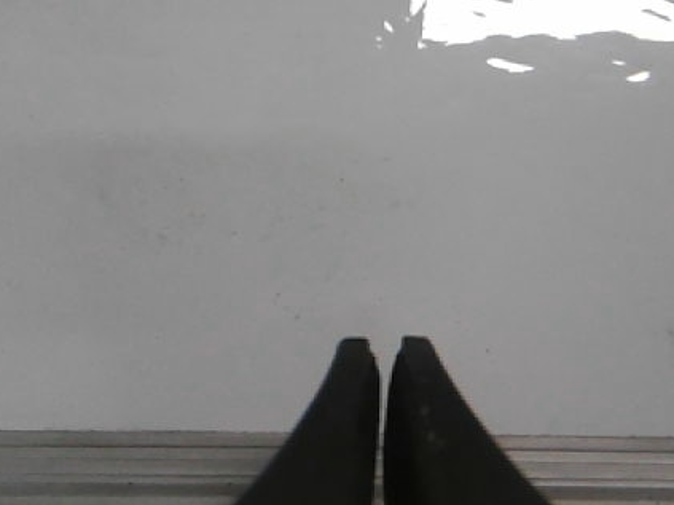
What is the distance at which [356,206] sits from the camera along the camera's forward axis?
164mm

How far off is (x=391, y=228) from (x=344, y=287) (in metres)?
0.016

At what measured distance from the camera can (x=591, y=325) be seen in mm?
163

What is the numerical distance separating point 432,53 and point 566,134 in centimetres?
3.4

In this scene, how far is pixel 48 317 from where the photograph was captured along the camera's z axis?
0.165 metres

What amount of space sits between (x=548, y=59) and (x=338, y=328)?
0.240 feet

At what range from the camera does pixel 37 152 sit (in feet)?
0.552

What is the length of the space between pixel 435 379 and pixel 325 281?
0.216 ft

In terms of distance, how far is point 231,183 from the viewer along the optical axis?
6.50 inches

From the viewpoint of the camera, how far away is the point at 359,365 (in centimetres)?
10.3

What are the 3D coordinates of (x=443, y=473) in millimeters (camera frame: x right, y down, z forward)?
(11, 22, 80)

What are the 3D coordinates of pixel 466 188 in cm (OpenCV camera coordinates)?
(2.7, -1.3, 16.3)

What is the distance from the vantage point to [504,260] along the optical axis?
16.2 cm

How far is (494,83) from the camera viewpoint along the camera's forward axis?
16.5 centimetres

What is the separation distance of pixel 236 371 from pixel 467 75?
78 mm

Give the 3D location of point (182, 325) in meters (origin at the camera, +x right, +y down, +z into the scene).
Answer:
(-0.031, 0.015, 0.166)

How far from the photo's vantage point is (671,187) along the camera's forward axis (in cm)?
16.5
